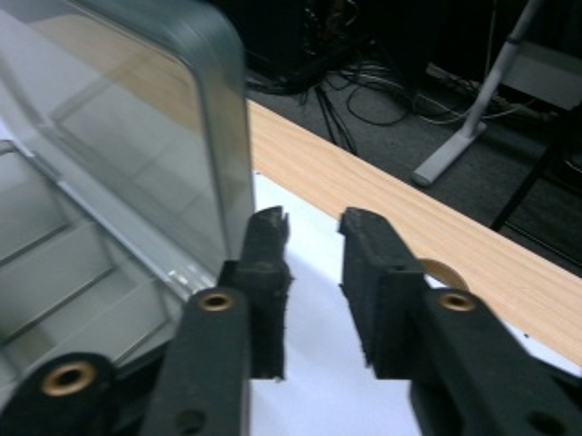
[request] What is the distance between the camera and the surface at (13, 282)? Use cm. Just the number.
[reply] 17.6
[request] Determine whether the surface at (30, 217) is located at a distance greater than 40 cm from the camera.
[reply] nope
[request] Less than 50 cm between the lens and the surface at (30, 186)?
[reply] yep
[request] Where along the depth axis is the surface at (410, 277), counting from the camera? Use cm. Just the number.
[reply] 7.4
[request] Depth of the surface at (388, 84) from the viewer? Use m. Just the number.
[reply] 1.775
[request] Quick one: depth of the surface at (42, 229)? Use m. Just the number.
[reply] 0.231
